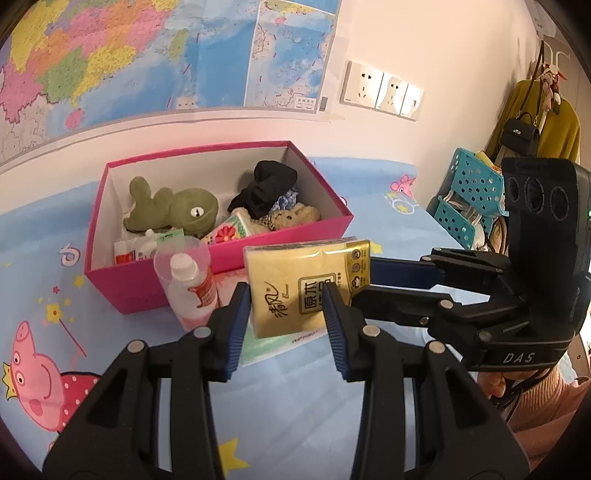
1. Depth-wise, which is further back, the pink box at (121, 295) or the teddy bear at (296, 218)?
teddy bear
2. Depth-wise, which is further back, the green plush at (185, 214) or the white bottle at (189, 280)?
green plush
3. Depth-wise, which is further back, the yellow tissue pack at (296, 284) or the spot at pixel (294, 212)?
spot at pixel (294, 212)
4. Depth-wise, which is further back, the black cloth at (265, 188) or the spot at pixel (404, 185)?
spot at pixel (404, 185)
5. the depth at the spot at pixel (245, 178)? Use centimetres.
36.1
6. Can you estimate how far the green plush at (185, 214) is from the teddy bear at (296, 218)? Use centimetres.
13.9
